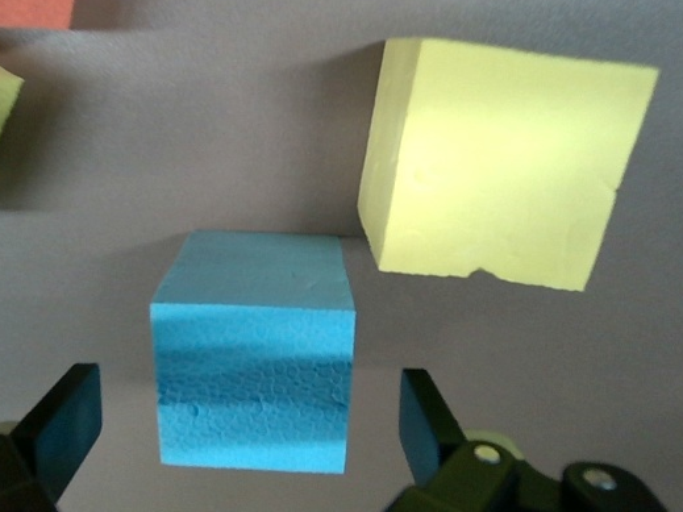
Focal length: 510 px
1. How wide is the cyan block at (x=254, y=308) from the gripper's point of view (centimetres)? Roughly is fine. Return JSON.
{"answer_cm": 6}
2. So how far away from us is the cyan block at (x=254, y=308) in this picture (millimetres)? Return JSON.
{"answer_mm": 144}
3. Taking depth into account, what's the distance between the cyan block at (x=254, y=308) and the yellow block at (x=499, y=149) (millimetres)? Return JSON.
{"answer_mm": 78}
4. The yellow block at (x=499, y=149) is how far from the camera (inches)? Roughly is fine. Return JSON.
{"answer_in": 5}
